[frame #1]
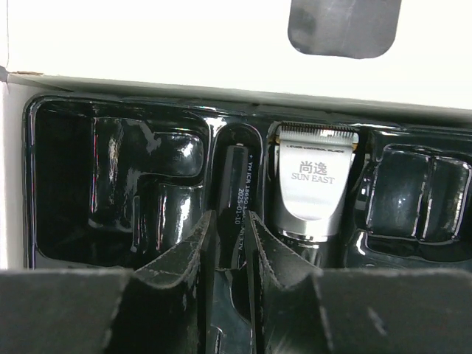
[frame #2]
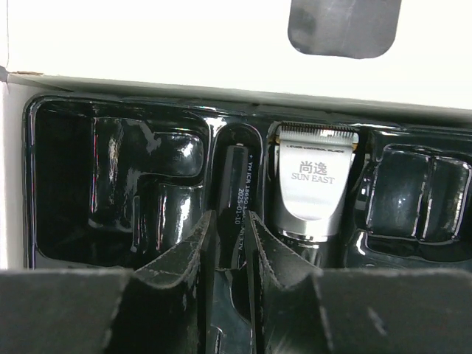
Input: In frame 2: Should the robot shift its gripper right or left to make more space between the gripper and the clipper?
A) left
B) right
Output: A
